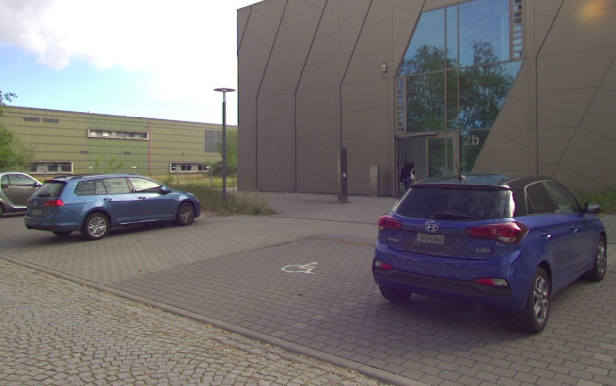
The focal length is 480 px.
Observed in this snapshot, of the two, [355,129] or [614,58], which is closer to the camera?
[614,58]

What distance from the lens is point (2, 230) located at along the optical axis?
43.3ft

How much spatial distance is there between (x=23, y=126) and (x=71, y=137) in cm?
690

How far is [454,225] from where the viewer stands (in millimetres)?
4829

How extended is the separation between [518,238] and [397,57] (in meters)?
16.8

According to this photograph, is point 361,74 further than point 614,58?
Yes

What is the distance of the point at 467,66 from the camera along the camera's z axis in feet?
60.5

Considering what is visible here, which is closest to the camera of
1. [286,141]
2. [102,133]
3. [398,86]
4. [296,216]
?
[296,216]

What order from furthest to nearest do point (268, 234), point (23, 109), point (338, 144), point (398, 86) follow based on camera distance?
point (23, 109) > point (338, 144) > point (398, 86) > point (268, 234)

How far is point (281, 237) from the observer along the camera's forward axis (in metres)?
10.7

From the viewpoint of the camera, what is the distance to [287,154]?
24285 mm

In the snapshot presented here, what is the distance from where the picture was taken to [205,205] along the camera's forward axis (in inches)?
671

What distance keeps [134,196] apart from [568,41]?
1460 centimetres

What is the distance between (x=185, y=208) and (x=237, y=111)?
46.2ft

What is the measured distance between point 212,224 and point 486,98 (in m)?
33.6

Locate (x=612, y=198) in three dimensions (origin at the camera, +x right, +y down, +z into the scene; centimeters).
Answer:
(869, 14, 1431)

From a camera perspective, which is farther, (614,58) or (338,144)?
(338,144)

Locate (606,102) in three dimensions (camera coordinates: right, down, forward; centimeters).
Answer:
(945, -281, 1570)

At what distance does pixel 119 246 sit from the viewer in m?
10.1

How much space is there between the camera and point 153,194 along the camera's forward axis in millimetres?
12206

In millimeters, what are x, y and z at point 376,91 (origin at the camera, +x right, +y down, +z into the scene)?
(2952, -4300, 20883)

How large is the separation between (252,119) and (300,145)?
3650 millimetres

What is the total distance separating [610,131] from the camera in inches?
617
